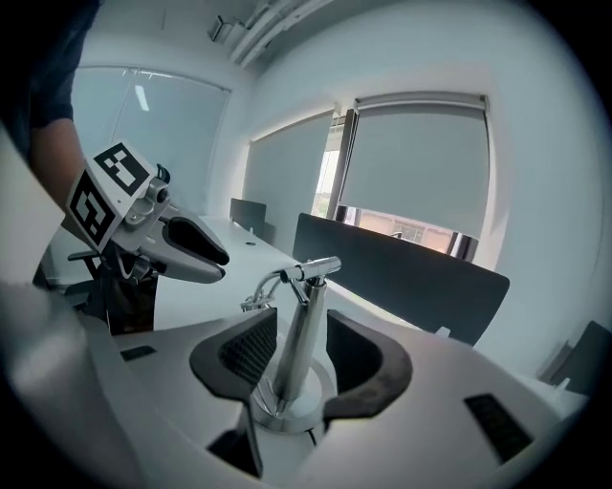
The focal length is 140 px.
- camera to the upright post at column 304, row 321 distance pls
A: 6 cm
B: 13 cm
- B
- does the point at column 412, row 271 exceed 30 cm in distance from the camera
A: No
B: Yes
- B
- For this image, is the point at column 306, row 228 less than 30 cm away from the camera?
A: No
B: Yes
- A
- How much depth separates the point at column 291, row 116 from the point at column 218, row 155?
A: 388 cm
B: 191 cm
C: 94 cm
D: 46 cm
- D
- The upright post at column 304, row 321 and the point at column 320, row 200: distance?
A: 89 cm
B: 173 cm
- A
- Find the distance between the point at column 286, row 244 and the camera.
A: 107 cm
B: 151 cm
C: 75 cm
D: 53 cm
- A
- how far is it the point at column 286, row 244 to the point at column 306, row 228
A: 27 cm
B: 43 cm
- B
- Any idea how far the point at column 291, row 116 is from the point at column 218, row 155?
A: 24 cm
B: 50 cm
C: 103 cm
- C
